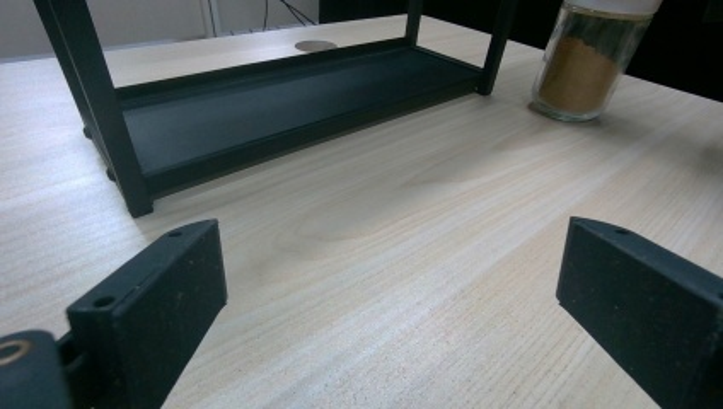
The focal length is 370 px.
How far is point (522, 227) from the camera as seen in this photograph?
0.668 feet

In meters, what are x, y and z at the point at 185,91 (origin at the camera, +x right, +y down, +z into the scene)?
(-0.141, -0.092, 0.296)

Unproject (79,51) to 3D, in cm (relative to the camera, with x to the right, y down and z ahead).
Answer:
(-11.0, -6.0, 14.4)

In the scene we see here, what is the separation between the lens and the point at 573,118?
12.24 inches

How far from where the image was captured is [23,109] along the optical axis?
262 mm

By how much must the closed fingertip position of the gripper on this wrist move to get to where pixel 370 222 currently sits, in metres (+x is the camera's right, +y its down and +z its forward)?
(-0.004, 0.002, 0.085)

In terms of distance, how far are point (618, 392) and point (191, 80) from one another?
0.334m

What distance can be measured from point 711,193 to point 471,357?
0.226 metres

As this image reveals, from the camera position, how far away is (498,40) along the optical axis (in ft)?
1.055

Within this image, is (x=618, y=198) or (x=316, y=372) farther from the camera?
(x=618, y=198)

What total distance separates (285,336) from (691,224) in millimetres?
239

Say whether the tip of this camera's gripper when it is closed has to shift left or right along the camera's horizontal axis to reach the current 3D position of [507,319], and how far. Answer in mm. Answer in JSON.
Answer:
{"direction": "right", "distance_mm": 53}

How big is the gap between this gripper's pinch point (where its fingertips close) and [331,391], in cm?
6.3

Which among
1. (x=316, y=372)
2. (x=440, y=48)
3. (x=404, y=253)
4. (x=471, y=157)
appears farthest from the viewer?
(x=440, y=48)

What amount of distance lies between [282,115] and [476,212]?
0.158 m

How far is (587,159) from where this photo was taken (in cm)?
26.8

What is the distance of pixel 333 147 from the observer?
0.255 m

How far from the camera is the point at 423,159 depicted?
252 millimetres

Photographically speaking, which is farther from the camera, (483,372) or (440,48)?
(440,48)

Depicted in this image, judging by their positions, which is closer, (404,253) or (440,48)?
(404,253)

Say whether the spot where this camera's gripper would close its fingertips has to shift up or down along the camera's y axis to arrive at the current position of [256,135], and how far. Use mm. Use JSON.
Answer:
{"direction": "up", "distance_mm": 55}

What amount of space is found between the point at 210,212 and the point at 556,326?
17.3 cm

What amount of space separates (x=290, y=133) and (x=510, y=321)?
6.63 inches

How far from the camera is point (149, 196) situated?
0.644 feet

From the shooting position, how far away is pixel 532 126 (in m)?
0.301

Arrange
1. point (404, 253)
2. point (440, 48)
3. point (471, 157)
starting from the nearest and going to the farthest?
point (404, 253)
point (471, 157)
point (440, 48)

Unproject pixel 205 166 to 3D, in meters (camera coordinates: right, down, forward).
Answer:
(-0.090, -0.023, 0.213)
